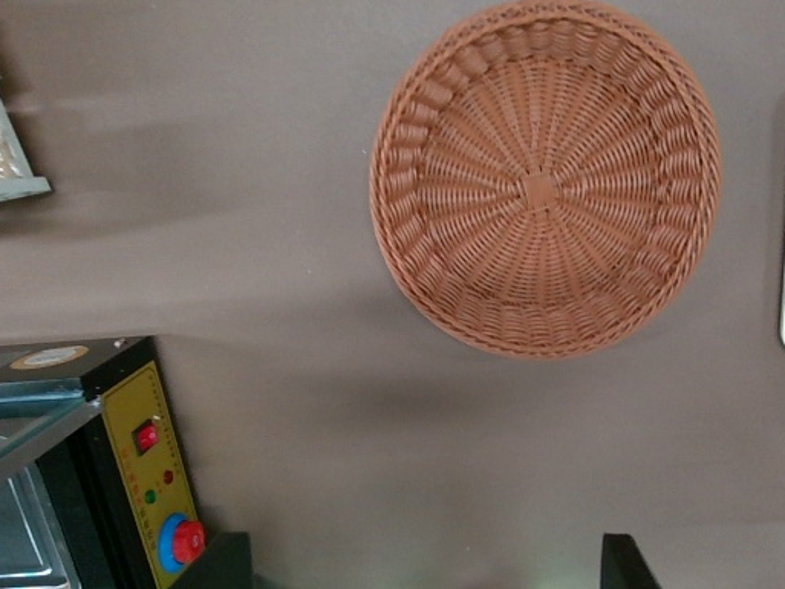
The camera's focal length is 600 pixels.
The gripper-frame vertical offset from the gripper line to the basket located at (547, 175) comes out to 147 mm up.
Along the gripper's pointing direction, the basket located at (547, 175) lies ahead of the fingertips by 397 mm.
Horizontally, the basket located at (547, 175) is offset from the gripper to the right.
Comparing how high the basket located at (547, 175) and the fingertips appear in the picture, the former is higher.
